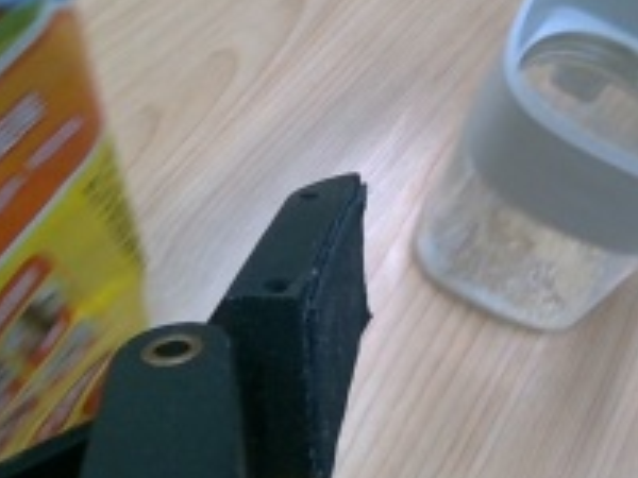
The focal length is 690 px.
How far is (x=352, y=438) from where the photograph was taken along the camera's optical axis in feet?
0.738

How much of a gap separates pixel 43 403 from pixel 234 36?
18.3 centimetres

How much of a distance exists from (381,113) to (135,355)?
0.229 m

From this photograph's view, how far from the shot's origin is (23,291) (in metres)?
0.145

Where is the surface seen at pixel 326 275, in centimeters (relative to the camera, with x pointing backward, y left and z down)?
(-8.3, -0.1, 0.4)

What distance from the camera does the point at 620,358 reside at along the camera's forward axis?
0.817 feet

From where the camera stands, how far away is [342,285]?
9.1cm

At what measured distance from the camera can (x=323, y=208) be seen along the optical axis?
0.315 ft

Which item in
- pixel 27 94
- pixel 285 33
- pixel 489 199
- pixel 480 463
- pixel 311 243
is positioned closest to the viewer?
pixel 311 243

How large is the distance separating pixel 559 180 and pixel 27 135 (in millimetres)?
121

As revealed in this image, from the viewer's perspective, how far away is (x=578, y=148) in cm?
16.5

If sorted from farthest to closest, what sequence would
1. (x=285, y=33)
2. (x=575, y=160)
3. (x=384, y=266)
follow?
1. (x=285, y=33)
2. (x=384, y=266)
3. (x=575, y=160)

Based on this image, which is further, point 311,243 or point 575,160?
point 575,160

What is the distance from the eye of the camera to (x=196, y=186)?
0.263 metres

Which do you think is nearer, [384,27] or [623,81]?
[623,81]

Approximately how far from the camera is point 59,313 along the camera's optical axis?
15.7 centimetres

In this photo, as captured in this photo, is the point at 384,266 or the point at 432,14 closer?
the point at 384,266

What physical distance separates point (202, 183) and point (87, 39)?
78 millimetres

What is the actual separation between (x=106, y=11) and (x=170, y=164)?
78 millimetres

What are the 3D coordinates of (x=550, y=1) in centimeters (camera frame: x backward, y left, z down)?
(-19.8, -6.9, -7.2)

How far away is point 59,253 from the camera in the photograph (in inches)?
5.94

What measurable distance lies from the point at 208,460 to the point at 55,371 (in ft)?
0.368

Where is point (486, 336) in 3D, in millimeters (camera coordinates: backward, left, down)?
(-247, -61, 36)
